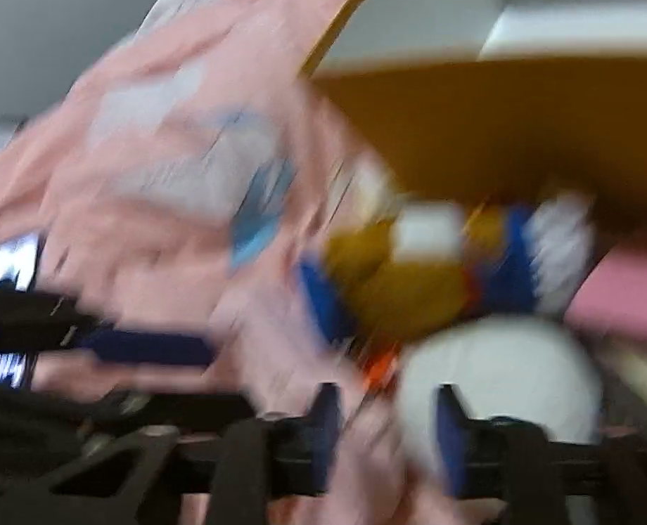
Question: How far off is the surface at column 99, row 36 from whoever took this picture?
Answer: 125.6 centimeters.

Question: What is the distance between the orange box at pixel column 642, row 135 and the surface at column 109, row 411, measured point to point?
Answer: 20.1 centimeters.

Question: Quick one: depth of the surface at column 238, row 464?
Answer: 8.2 centimeters.

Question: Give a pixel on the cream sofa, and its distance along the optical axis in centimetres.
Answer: I'd need a view that shows the cream sofa, and this one doesn't.

